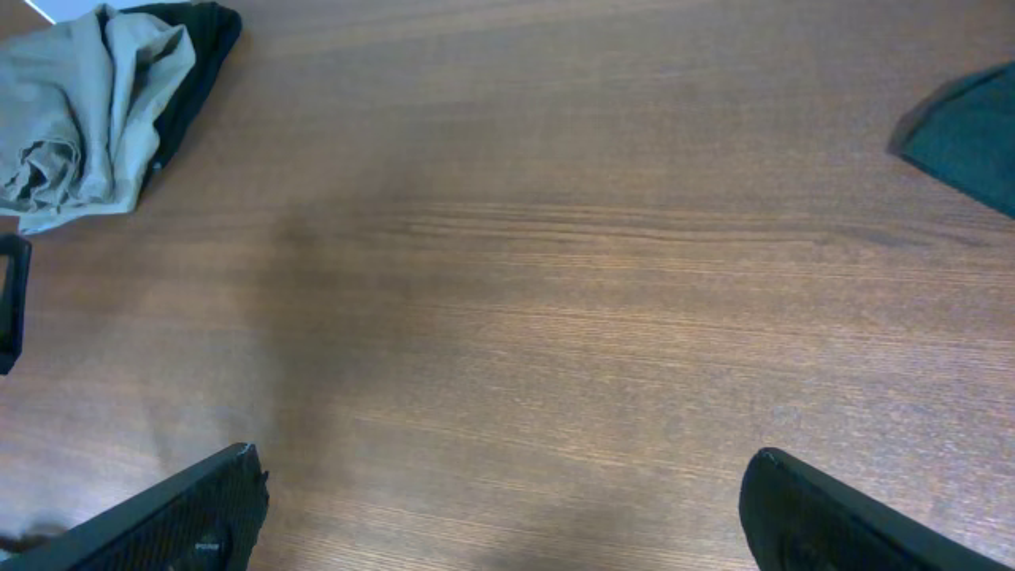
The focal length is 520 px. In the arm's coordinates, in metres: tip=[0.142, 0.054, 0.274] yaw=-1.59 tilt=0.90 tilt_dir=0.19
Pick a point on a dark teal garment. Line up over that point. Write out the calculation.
Dark teal garment: pixel (957, 143)
Going straight down, the gripper lands at: (615, 514)
Gap right in the image ~ 0.265 m
Gap up in the image ~ 0.242 m
Image right, in the arm's axes = (cos(yaw), sin(yaw)) = (cos(-1.59), sin(-1.59)) = (-0.019, -1.000)
Image up, in the arm's axes = (-sin(yaw), cos(yaw)) = (1.000, -0.019)
Move = gap right * image right + gap up * image up = 0.265 * (-0.019, -1.000) + 0.242 * (1.000, -0.019) = (0.237, -0.270) m
Target = tip + move = (0.142, 0.054) + (0.237, -0.270) = (0.379, -0.216) m
Length of the move = sqrt(0.237**2 + (-0.270)**2) = 0.359 m
Lined up already (within 0.02 m)? 0.359 >= 0.02, so no
